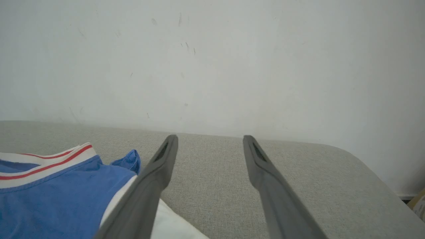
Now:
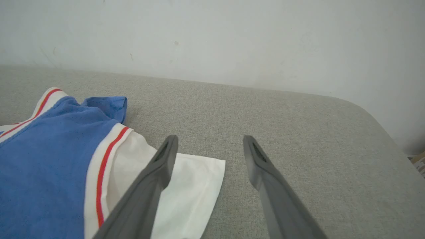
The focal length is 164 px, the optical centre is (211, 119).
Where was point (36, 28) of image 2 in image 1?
[69, 92]
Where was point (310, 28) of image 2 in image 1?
[293, 90]
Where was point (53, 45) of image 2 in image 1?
[81, 106]
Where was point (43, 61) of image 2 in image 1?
[68, 118]
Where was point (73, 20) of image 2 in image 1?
[103, 87]
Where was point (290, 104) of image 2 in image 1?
[284, 152]
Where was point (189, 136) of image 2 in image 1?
[201, 184]
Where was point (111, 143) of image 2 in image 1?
hidden
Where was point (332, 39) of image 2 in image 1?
[312, 97]
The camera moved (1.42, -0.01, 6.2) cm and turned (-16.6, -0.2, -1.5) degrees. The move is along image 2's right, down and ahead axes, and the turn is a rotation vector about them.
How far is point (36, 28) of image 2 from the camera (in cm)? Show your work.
In image 1: (69, 92)
Lens distortion: too large to triangulate
Depth: about 40.1 cm
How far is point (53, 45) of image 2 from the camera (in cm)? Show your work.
In image 1: (81, 106)
Lens distortion: too large to triangulate
Depth: about 43.3 cm
